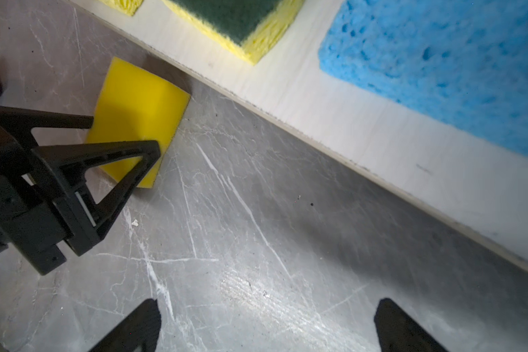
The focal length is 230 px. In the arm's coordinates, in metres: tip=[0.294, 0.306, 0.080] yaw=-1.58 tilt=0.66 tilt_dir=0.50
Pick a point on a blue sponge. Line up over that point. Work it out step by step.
Blue sponge: at (487, 56)
Going straight down, the gripper lands at: (302, 269)
Error right in the picture ≈ 0.072 m
Error up in the picture ≈ 0.081 m
Picture right, in the arm's axes = (cos(yaw), sin(yaw)) = (cos(-1.58), sin(-1.58)) = (-0.009, -1.000)
Picture up, in the arm's axes = (-sin(yaw), cos(yaw)) = (1.000, -0.009)
Move = error right × picture right + error up × picture up = 0.072 × (-0.009, -1.000) + 0.081 × (1.000, -0.009) = (0.080, -0.073) m
Target = tip + move = (0.294, 0.306) + (0.080, -0.073) = (0.374, 0.233) m
Length of the move = √(0.080² + (-0.073)²) = 0.108 m
Lined up already (within 0.02 m)? 0.108 ≥ 0.02, so no
